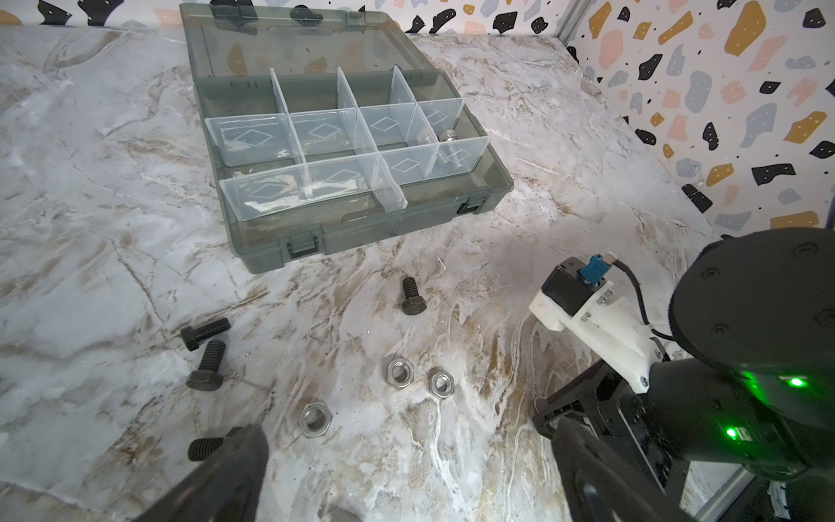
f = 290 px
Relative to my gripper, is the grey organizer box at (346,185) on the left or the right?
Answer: left
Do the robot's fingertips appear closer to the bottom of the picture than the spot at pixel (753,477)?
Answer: no
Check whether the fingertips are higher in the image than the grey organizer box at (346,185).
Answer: no
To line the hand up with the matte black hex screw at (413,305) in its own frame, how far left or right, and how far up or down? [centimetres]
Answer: right by 0.1, then down by 6.6
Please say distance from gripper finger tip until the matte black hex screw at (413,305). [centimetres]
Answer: 18.5
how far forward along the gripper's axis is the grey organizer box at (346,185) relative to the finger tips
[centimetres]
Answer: 26.1
